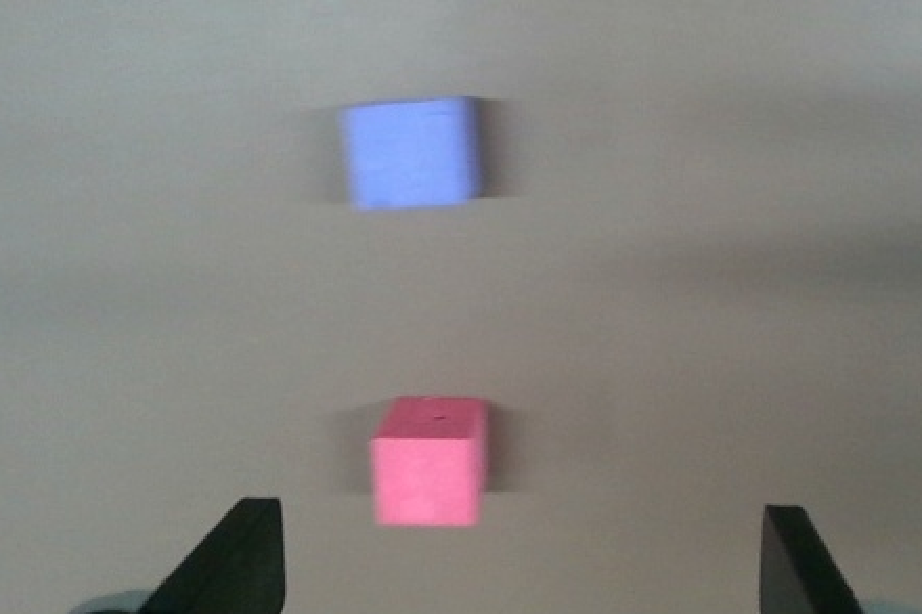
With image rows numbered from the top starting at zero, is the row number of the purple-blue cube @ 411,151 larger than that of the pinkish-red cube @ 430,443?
no
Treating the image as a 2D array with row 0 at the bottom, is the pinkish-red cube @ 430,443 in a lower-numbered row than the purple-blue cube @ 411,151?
yes
